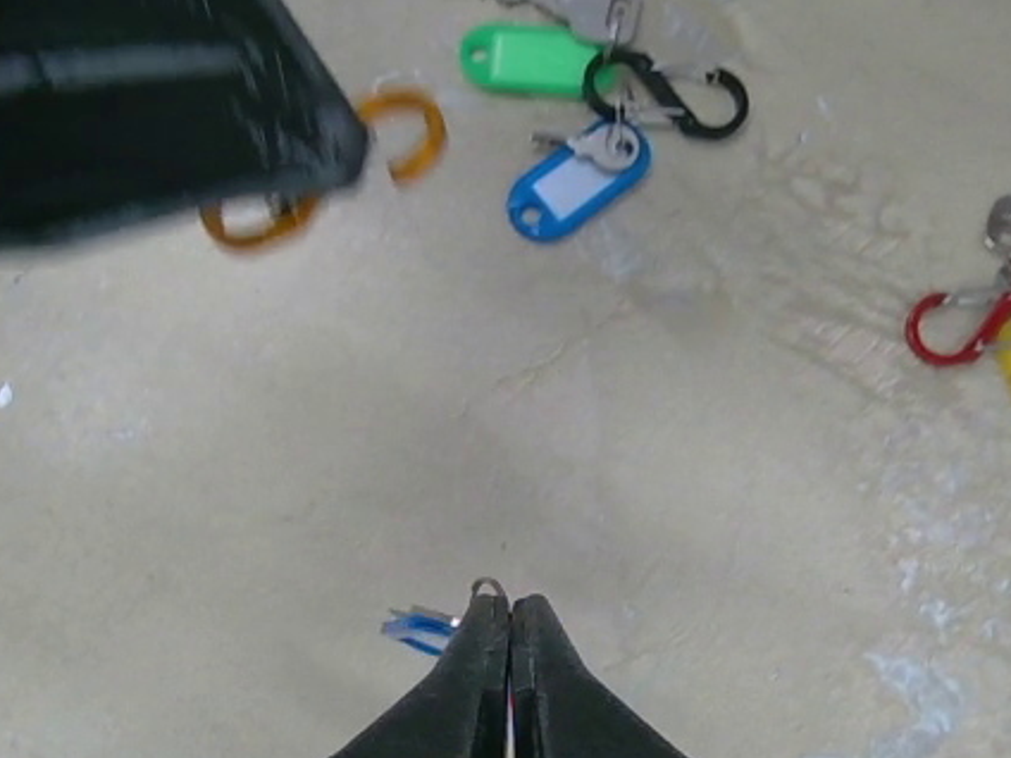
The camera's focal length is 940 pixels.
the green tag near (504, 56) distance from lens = 11 inches.
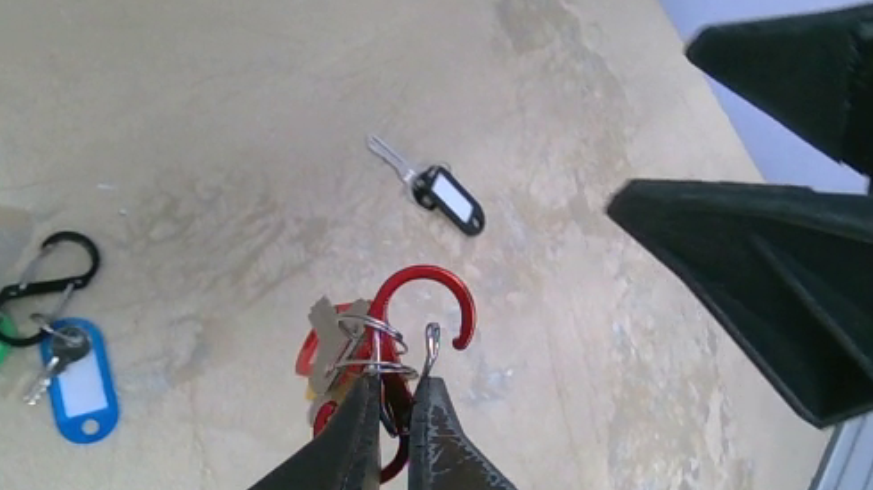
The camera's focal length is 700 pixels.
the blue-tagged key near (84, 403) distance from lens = 10 inches.
